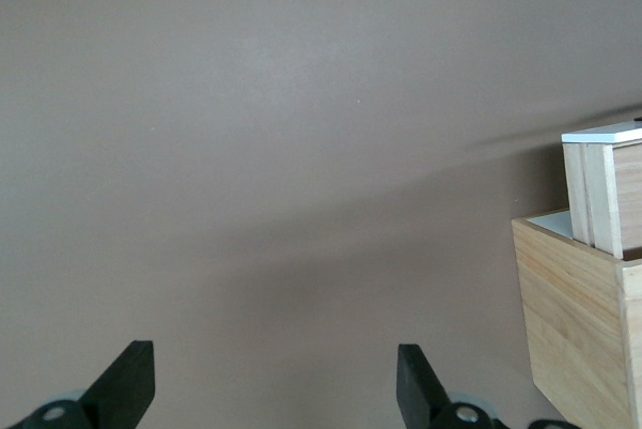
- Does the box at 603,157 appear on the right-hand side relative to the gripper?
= yes
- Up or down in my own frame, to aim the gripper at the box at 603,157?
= up
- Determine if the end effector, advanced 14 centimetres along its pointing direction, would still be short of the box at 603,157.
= yes
